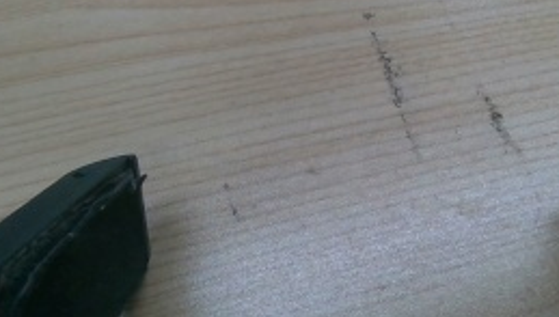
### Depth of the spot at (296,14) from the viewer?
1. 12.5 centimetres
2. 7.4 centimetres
1

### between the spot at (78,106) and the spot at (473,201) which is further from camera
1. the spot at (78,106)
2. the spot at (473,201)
1

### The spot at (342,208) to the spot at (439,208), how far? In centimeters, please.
2.1 centimetres

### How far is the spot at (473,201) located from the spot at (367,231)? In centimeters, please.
2.4 centimetres

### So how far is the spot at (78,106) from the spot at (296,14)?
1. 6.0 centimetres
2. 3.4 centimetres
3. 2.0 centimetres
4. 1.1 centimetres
1

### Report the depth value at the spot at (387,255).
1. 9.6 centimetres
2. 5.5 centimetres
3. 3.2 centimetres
1

